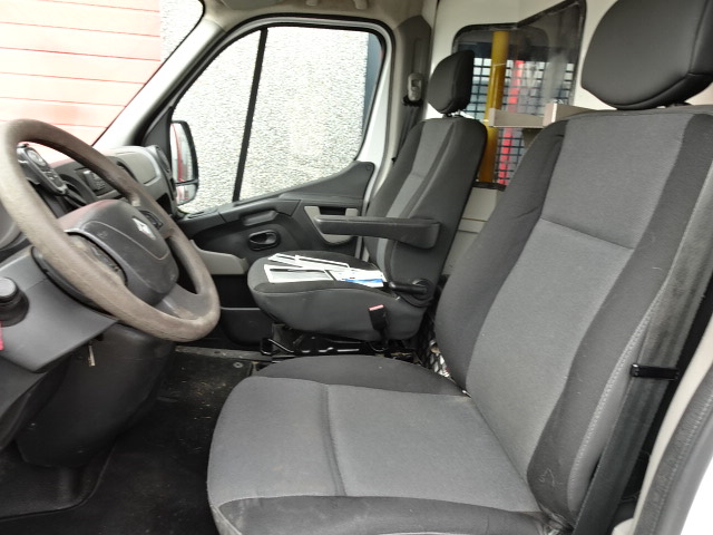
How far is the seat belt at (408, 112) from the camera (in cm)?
207.0
